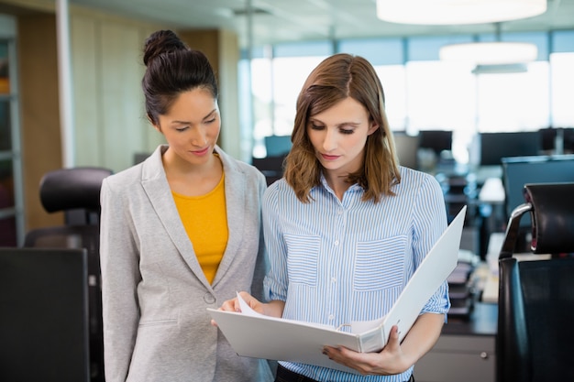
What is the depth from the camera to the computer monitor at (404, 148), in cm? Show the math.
Edge pixels: (405, 132), (405, 166)
Physical size across the line of sight: about 28.6 cm
Size in pixels = 166 - 132 = 34 px
Focal length: about 750 px
Distance = focal length * physical size / size in pixels = 750 * 28.6 / 34 = 630.9 cm
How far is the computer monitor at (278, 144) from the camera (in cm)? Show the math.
Edge pixels: (264, 145), (291, 145)
Physical size across the line of sight: about 24.4 cm
Size in pixels = 291 - 264 = 27 px
Distance = focal length * physical size / size in pixels = 750 * 24.4 / 27 = 677.8 cm
